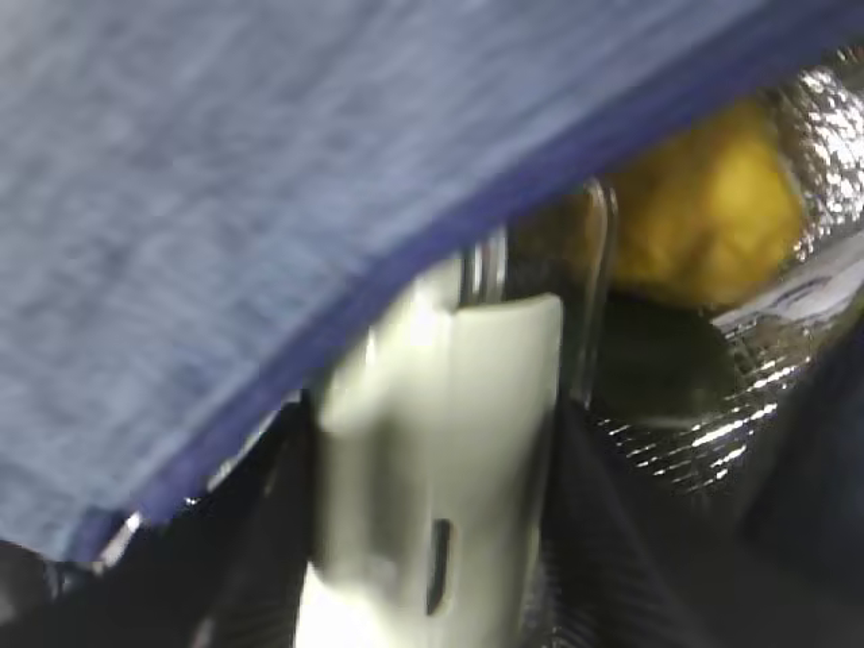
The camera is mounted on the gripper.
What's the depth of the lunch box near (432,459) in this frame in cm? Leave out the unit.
10

